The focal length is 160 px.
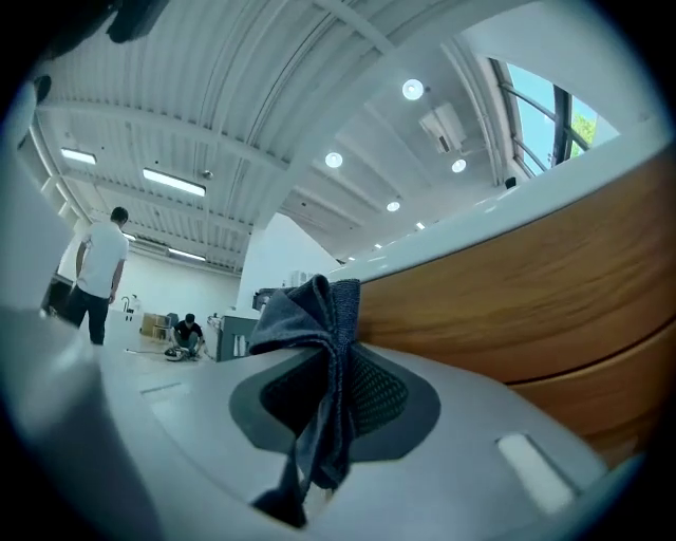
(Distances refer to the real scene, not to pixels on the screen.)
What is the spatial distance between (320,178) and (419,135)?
402.5 centimetres

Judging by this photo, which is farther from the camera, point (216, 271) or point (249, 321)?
point (216, 271)

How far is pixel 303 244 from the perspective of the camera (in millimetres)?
4870

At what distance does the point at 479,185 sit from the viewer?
4630 mm

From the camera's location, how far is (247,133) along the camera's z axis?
5.212ft

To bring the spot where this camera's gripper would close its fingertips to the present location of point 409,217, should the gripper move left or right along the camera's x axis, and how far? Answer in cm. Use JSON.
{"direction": "right", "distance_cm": 330.5}

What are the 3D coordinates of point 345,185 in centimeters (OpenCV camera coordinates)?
(31.0, -344.4, 652.4)

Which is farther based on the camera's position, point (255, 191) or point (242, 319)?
point (255, 191)

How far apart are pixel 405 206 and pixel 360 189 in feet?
7.61

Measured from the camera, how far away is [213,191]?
239.0 cm

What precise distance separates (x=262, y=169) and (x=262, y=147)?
40.2 centimetres

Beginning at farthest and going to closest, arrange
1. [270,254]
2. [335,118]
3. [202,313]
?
1. [202,313]
2. [270,254]
3. [335,118]

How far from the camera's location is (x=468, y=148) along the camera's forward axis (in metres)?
3.69

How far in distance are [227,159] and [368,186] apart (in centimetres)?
584.5

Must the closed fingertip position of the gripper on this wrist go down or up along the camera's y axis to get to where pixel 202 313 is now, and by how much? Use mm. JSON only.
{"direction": "down", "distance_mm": 1631}

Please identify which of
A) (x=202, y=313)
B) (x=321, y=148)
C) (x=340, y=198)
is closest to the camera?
(x=321, y=148)

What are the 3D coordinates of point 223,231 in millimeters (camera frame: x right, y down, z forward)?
(-3023, -860, 3621)

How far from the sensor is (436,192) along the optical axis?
236.21 inches

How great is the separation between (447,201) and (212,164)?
7.59 metres

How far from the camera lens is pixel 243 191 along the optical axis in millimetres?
2517

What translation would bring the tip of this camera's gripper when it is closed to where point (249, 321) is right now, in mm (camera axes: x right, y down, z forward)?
(-455, 244, 637)

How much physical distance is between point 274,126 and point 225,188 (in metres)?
1.52

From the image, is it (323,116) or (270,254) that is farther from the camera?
(270,254)

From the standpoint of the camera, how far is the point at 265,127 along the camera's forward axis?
156.0 centimetres

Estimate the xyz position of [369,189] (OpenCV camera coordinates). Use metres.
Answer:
(1.364, -3.375, 6.738)

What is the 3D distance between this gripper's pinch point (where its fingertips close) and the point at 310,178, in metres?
7.02

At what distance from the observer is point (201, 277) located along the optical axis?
469.4 centimetres
